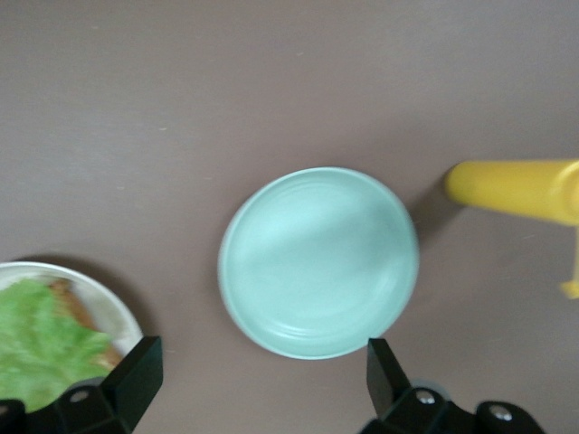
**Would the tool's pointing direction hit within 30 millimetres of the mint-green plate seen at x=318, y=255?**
Nope

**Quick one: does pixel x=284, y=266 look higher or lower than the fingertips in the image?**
Higher

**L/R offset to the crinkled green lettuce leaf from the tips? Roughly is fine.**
Left: 207 millimetres

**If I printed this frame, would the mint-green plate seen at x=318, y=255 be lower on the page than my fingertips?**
Nope

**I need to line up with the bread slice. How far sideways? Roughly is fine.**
Left: 196 millimetres

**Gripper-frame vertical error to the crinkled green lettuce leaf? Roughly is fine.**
Down: 79 millimetres

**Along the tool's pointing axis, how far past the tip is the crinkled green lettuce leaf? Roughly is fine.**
Approximately 143 millimetres

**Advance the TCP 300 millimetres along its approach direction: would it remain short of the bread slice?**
Nope

